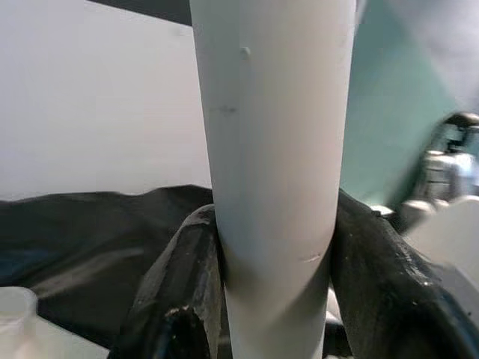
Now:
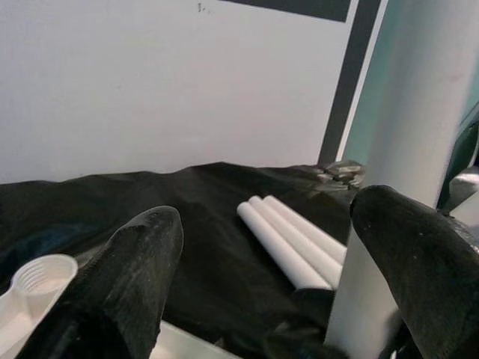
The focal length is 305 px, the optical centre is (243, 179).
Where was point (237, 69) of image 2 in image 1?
hidden
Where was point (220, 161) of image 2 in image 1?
[190, 184]
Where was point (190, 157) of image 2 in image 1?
[159, 179]
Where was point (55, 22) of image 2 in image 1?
[24, 35]
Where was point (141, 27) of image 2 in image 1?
[116, 47]
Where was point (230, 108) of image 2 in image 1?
[202, 132]
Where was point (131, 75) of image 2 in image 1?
[103, 94]
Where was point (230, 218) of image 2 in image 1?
hidden
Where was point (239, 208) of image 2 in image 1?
hidden
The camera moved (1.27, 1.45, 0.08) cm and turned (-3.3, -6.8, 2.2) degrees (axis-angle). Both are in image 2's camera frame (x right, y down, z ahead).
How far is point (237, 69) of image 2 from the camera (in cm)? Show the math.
Same point in image 1: hidden, so can't triangulate
Depth by eye ≈ 59.8 cm
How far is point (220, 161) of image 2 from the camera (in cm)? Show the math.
Same point in image 1: (190, 184)
Lens distortion: small
Corrected for the turn = (190, 184) rotated by (3.3, 6.8, -2.2) degrees = (227, 168)
Shift in x = 227 - 220 = 7 px, too small to triangulate
Depth by eye ≈ 66.3 cm
